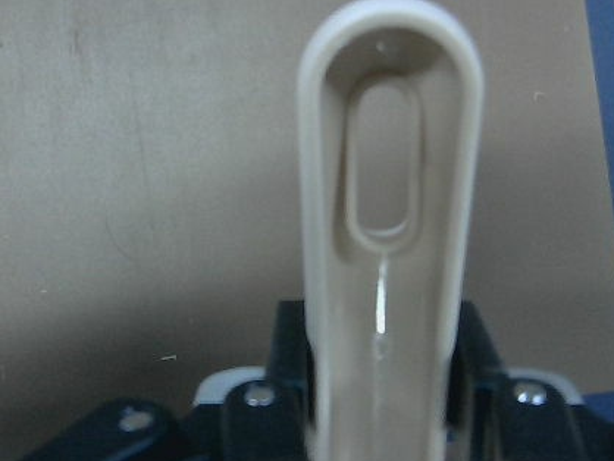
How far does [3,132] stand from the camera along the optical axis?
236mm

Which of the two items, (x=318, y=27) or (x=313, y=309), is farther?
(x=318, y=27)

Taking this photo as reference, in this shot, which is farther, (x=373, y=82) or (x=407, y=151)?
(x=407, y=151)

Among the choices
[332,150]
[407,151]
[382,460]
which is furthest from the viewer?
[407,151]

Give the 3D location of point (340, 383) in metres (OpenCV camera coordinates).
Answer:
(0.008, 0.035, 0.161)

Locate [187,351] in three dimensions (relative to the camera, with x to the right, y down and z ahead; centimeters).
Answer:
(-4.0, 4.1, 23.7)

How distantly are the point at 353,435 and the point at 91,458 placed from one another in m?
0.081

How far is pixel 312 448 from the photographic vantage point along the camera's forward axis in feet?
0.475

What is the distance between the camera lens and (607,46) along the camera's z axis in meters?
0.217

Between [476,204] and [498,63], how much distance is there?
0.154 ft

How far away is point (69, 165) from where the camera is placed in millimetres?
235

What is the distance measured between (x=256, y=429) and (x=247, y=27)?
158 millimetres

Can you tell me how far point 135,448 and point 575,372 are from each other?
170 millimetres

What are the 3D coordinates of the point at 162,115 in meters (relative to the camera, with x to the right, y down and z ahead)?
(-0.049, -0.039, 0.231)

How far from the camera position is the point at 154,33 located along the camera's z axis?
0.229 meters

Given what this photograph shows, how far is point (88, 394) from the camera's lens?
0.242m

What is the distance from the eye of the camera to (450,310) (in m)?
0.142

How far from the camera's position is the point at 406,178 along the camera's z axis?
0.226 m

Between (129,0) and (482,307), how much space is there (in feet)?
0.514

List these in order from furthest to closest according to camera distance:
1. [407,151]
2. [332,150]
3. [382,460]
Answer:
1. [407,151]
2. [382,460]
3. [332,150]

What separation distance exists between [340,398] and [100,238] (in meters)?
0.114

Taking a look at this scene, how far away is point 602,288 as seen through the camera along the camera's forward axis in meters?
0.224
